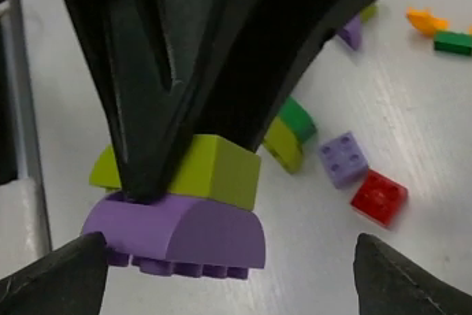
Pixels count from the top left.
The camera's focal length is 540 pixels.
Query: Which vertical direction in the frame gets the lime brick located at (211, 173) over to the purple brick located at (175, 238)?
Result: Down
Query: Would you say the purple brick located at (175, 238) sits to the left of the gripper?
Result: Yes
